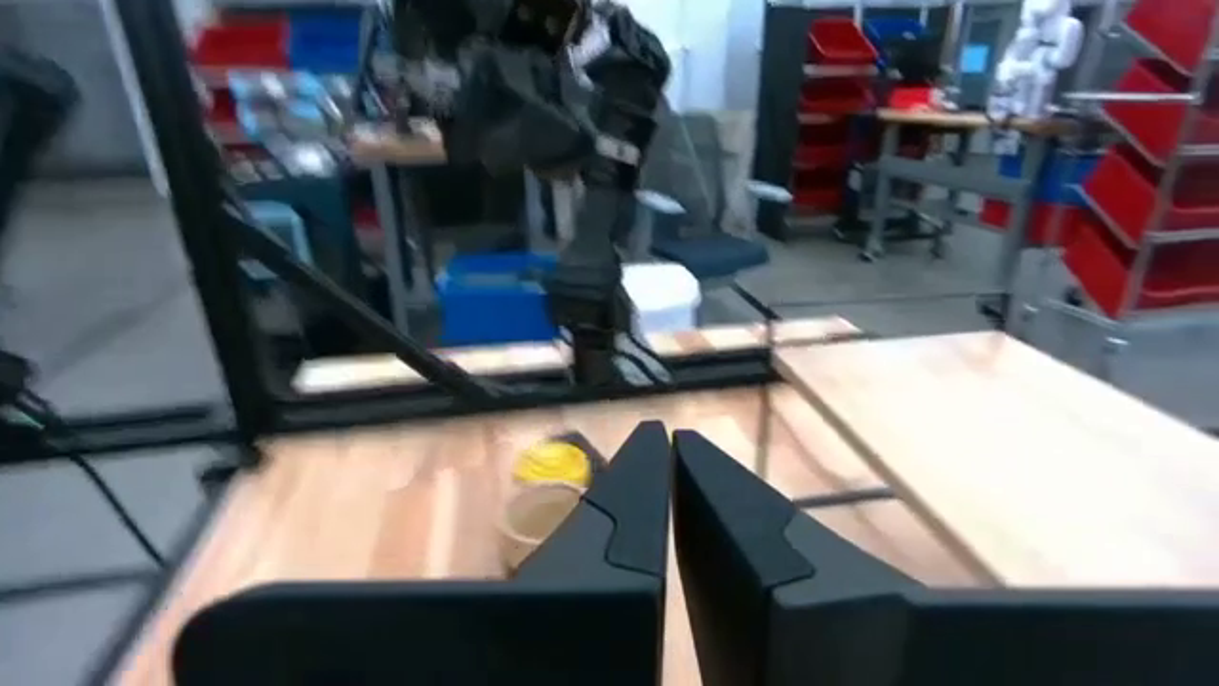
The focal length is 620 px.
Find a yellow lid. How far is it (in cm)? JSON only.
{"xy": [553, 460], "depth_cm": 40.4}
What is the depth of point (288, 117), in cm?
235.3
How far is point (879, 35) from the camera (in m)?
4.127
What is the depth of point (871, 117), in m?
4.126
